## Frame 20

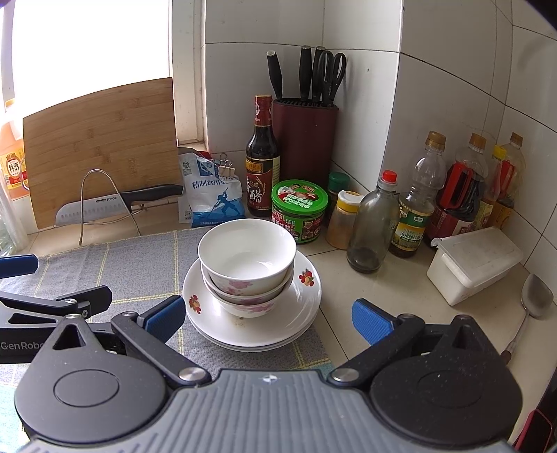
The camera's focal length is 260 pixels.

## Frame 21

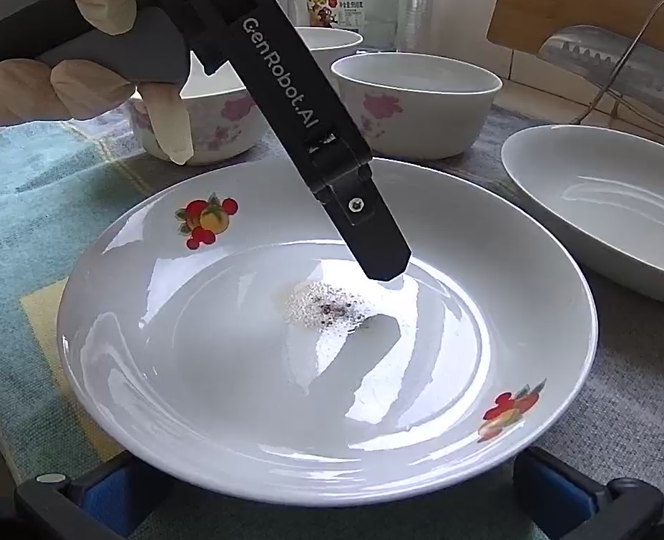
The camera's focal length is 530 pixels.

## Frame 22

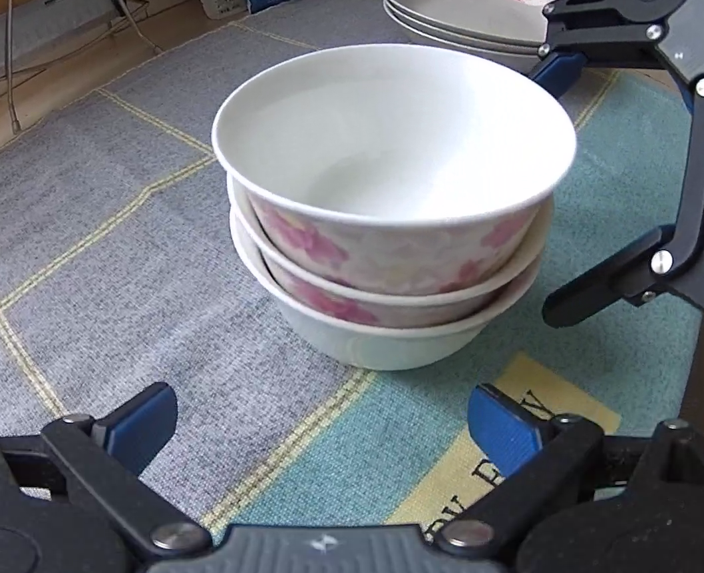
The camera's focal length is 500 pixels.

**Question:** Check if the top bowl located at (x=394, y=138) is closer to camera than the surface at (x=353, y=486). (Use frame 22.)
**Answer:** No.

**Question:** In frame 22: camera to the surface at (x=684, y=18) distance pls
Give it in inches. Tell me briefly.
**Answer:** That's 5.3 in.

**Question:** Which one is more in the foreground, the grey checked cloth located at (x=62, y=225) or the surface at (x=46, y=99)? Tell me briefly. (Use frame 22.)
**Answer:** The grey checked cloth located at (x=62, y=225), it seems.

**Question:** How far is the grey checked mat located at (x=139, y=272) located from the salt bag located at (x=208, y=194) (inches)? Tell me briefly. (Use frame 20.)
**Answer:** That's roughly 7.8 in.

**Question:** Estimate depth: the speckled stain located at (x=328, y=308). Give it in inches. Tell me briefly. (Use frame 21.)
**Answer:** Around 7.9 in.

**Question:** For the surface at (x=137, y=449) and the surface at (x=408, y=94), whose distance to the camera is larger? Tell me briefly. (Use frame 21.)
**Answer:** The surface at (x=408, y=94) is more distant.

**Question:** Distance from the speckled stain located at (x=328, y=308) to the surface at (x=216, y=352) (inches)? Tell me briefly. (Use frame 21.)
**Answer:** It's about 1.8 in.

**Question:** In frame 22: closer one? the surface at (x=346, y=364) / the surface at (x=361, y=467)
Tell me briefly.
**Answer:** It looks like the surface at (x=361, y=467) is nearer.

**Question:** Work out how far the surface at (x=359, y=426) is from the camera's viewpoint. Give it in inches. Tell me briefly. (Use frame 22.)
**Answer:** 7.0 in.

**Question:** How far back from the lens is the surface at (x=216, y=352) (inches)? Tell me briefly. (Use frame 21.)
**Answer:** It's about 7.1 in away.

